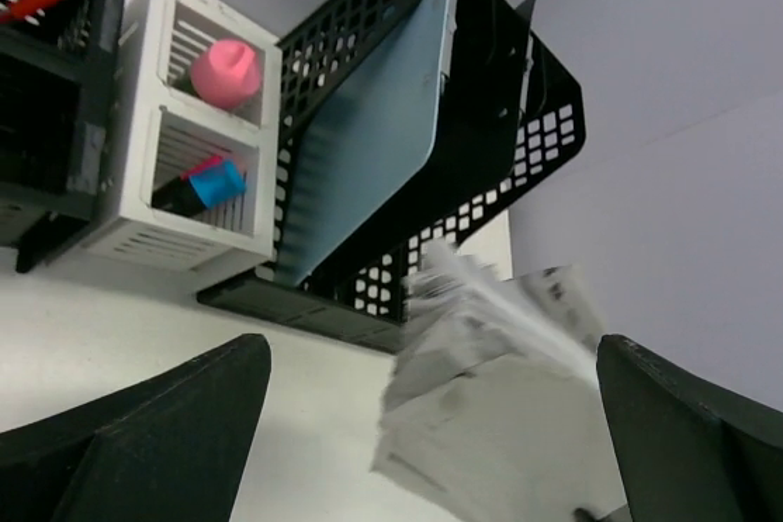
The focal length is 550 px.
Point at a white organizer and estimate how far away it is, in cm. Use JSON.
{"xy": [166, 130], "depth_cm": 38.5}
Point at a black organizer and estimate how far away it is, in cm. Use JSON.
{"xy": [357, 270], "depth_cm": 47.1}
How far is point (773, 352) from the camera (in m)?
0.70
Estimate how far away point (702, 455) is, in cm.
8.8
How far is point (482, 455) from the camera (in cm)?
29.8
